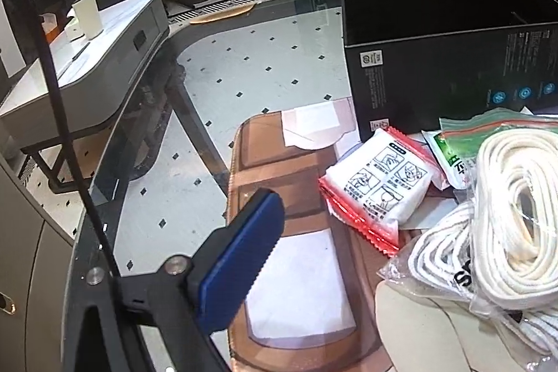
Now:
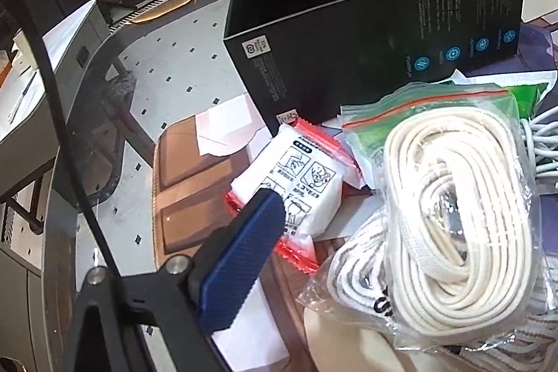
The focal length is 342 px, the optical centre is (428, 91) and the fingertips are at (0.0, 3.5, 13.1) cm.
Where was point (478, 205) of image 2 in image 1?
[550, 204]
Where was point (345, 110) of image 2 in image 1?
[443, 122]
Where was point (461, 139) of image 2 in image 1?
[538, 153]
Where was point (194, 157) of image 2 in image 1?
[279, 146]
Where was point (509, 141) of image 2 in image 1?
out of view
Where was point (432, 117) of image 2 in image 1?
[518, 134]
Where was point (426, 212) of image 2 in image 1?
[511, 201]
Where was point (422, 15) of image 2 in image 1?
[508, 57]
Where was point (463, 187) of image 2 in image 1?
[539, 189]
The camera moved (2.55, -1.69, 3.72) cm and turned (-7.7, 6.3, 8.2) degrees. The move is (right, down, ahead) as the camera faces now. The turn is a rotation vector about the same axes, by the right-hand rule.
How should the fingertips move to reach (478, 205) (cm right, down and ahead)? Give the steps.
Same point in image 1: (550, 204)
Lens distortion: large, but it has little effect on this depth
Without the rotation = (550, 204) rotated by (7.7, -6.3, -8.2) degrees = (517, 138)
Disparity in y = 138 - 205 = -67 px
Pixels from centre = 138 - 91 = 47 px
Depth = (focal length * move down - pixels from centre * move ahead) / disparity = (342 * (-1.69) - 47 * 3.72) / (-67) = (-577.98 - 174.84) / (-67) = -752.82 / (-67) = 11.2 cm
Right of the camera ~ 1.7 cm
Down from the camera ~ 3.9 cm
Offset = (right, down, depth) - fingertips = (1.7, 3.9, 11.2) - (0.0, 3.5, 13.1) = (1.7, 0.4, -1.9) cm
Between the fingers? yes
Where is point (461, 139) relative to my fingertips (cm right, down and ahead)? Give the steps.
Same point in image 1: (538, 153)
Lens distortion: small
Without the rotation = (538, 153) rotated by (7.7, -6.3, -8.2) degrees = (501, 92)
Disparity in y = 92 - 139 = -47 px
Pixels from centre = 92 - 91 = 1 px
Depth = (focal length * move down - pixels from centre * move ahead) / disparity = (342 * (-1.69) - 1 * 3.72) / (-47) = (-577.98 - 3.72) / (-47) = -581.7 / (-47) = 12.4 cm
Right of the camera = (x - centre x) * depth / focal length = (461 - 428) * 12.4 / 342 = 1.2 cm
Down from the camera = (y - centre y) * depth / focal length = (139 - 91) * 12.4 / 342 = 1.7 cm
Offset = (right, down, depth) - fingertips = (1.2, 1.7, 12.4) - (0.0, 3.5, 13.1) = (1.2, -1.8, -0.7) cm
Between the fingers? no
